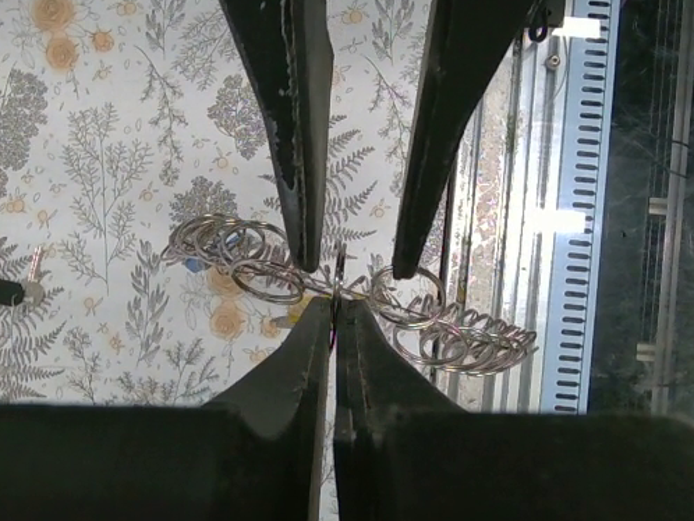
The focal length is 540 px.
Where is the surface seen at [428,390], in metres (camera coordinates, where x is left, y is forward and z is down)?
(-0.012, 0.083, 0.020)

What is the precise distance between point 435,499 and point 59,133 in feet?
1.742

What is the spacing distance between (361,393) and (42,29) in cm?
53.2

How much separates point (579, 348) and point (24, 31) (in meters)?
0.565

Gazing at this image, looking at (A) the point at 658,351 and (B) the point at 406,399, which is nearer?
(B) the point at 406,399

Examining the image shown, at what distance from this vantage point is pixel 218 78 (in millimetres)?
471

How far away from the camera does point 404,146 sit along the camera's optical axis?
0.468m

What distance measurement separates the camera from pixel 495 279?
0.467 meters

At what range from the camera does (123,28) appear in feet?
1.551

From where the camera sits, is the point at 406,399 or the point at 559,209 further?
the point at 559,209

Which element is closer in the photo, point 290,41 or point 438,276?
point 290,41

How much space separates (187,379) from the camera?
47.3 centimetres

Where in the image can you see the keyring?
(453, 335)

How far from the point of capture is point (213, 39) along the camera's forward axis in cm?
47.1

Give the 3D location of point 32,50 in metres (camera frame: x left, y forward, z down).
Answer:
(0.283, 0.475, -0.189)

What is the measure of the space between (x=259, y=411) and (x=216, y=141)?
0.431 metres

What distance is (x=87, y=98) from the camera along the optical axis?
0.474m

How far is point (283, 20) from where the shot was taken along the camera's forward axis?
3.48 inches
